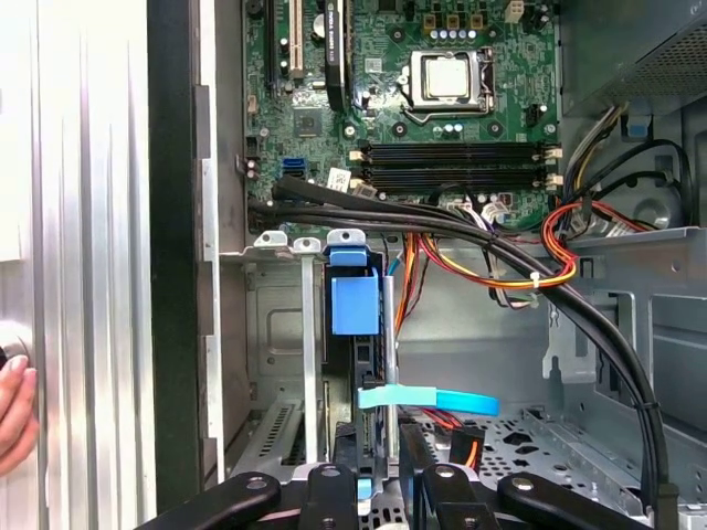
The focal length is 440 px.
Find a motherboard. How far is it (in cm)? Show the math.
Location: (389, 99)
Opposite edges: (246, 113), (556, 113)
Size in pixels = 556 - 246 = 310 px
Actual size ≈ 24.2 cm
Distance = focal length * actual size / size in pixels = 440 * 24.2 / 310 = 34.3 cm
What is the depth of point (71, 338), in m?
0.35
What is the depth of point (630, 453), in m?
0.26
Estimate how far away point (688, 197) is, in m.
0.34
